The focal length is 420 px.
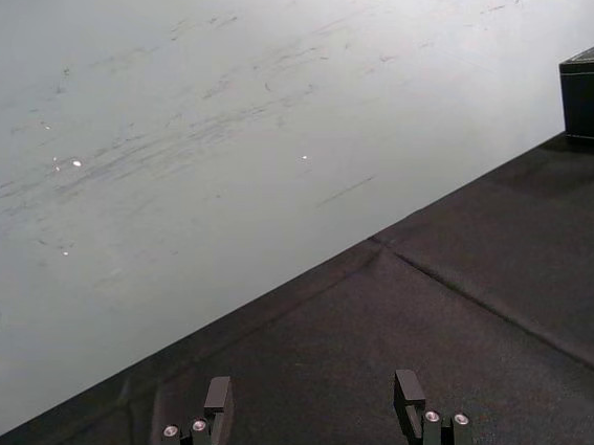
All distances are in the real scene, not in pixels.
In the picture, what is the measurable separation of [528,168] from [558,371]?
1.165ft

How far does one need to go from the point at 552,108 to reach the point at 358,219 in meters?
0.438

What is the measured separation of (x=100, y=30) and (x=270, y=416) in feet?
1.698

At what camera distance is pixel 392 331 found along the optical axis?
391 millimetres

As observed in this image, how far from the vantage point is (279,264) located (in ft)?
2.258

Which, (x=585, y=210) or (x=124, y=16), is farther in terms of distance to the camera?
(x=124, y=16)

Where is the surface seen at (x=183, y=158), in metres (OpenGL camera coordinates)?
(-0.164, 0.092, -0.605)

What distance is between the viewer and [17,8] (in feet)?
1.744

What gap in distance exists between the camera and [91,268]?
61.2 cm

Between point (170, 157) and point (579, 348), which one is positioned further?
point (170, 157)

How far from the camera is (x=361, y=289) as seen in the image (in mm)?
474

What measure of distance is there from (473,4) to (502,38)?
84mm

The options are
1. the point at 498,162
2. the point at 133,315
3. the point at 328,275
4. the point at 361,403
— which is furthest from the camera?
the point at 498,162

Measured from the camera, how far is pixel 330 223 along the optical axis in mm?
697

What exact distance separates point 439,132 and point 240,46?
36.1 centimetres

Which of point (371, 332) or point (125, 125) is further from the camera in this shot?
point (125, 125)

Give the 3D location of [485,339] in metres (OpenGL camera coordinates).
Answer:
(0.150, -0.093, -0.326)

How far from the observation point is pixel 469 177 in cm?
76.3

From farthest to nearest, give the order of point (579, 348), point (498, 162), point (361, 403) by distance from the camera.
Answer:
point (498, 162), point (361, 403), point (579, 348)

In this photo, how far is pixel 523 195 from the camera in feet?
1.616

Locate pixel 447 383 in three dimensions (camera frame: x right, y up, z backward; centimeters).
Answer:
(11.2, -12.0, -30.4)

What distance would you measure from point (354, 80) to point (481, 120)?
0.852 ft

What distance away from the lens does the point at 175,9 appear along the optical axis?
0.558m
